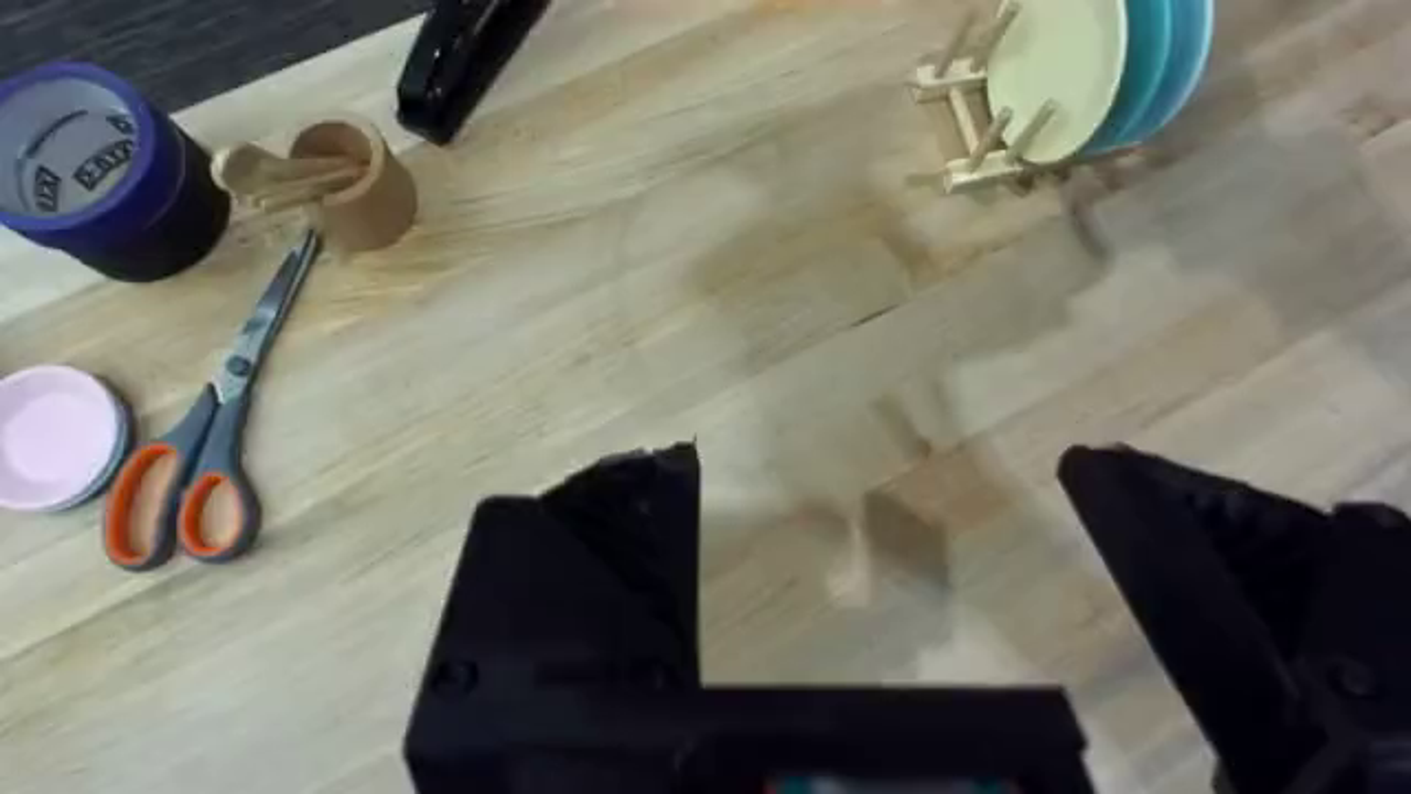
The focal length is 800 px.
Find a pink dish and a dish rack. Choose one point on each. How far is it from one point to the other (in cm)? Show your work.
Pink dish: at (56, 431), depth ≈ 44.1 cm
Dish rack: at (971, 122), depth ≈ 51.3 cm
Offset in the image plane ≈ 56.2 cm
Depth offset = 51.3 - 44.1 = 7.2 cm
Distance = √(offset in the image plane² + depth offset²) = √(56.2² + 7.2²) = 56.7 cm
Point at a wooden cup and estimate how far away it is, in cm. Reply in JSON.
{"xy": [347, 197], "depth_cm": 43.0}
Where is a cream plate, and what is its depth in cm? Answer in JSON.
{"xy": [1054, 78], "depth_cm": 44.8}
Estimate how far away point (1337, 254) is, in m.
0.510
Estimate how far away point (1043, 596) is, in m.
0.451
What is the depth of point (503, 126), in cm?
50.9
